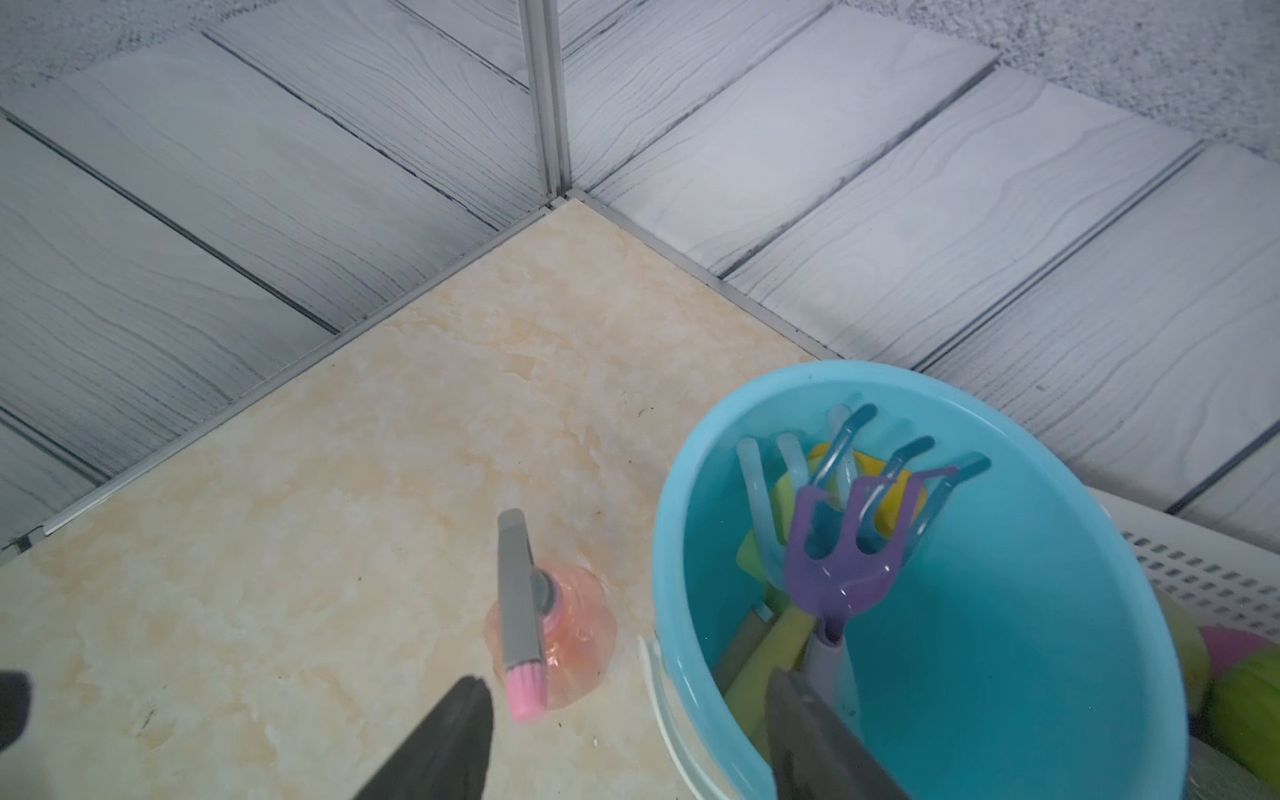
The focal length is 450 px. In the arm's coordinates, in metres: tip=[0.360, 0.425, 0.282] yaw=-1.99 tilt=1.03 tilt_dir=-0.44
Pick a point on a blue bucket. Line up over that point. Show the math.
Blue bucket: pixel (1020, 679)
Spot straight below the gripper: (623, 713)
Error right in the image ≈ 0.201 m
Error up in the image ≈ 0.012 m
Image right, in the arm's axes = (cos(yaw), sin(yaw)) = (cos(-1.99), sin(-1.99)) = (-0.407, -0.913)
Image up, in the arm's axes = (-sin(yaw), cos(yaw)) = (0.913, -0.407)
Move = error right × image right + error up × image up = 0.201 × (-0.407, -0.913) + 0.012 × (0.913, -0.407) = (-0.071, -0.188) m
Target = tip + move = (0.360, 0.425) + (-0.071, -0.188) = (0.289, 0.237) m
Length of the move = √((-0.071)² + (-0.188)²) = 0.201 m
Lined up already (within 0.02 m)? 0.201 ≥ 0.02, so no
